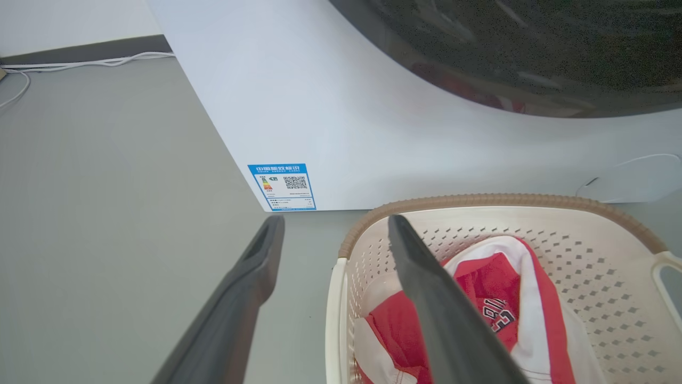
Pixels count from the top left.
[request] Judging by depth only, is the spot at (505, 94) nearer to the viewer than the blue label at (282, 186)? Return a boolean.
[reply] True
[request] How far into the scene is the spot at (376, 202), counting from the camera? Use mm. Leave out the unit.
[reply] 363
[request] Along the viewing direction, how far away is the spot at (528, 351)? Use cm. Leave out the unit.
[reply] 22.3
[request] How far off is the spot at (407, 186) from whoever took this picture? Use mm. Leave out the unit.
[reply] 328
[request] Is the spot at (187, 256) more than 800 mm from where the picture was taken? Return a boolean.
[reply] False
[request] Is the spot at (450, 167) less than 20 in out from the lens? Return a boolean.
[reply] True
